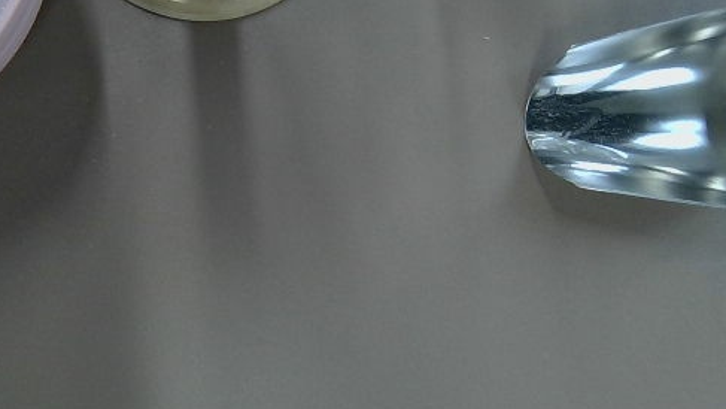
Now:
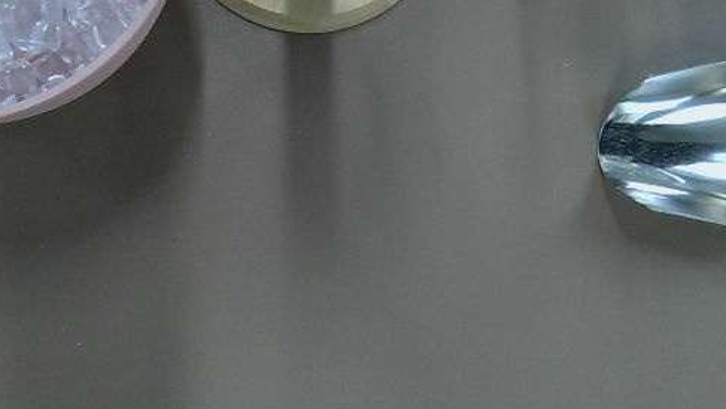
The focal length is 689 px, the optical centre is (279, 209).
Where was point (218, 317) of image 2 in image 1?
[136, 328]
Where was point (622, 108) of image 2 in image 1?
[548, 80]
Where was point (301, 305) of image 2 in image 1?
[223, 309]
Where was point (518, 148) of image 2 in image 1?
[441, 130]
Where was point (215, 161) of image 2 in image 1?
[122, 164]
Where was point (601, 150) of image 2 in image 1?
[528, 126]
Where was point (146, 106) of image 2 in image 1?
[44, 110]
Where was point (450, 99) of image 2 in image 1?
[368, 82]
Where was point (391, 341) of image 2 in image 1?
[319, 340]
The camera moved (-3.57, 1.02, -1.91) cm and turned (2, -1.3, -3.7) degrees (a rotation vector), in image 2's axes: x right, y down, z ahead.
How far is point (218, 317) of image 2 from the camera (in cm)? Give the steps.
Match in image 1: (136, 328)
Lens distortion: small
Corrected for the turn = (136, 328) rotated by (-2, 1.3, 3.7) degrees = (143, 343)
Disparity in x = 143 - 218 = -75 px
Pixels from centre = 143 - 279 = -136 px
Depth = (focal length × move right - pixels from centre × move ahead) / disparity = (689 × (-3.57) - (-136) × (-1.91)) / (-75) = (-2459.73 - 259.76) / (-75) = -2719.49 / (-75) = 36.3 cm
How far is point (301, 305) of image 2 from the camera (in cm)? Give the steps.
Match in image 1: (223, 309)
Lens distortion: small
Corrected for the turn = (223, 309) rotated by (-2, 1.3, 3.7) degrees = (231, 330)
Disparity in x = 231 - 301 = -70 px
Pixels from centre = 231 - 279 = -48 px
Depth = (focal length × move right - pixels from centre × move ahead) / disparity = (689 × (-3.57) - (-48) × (-1.91)) / (-70) = (-2459.73 - 91.68) / (-70) = -2551.41 / (-70) = 36.4 cm
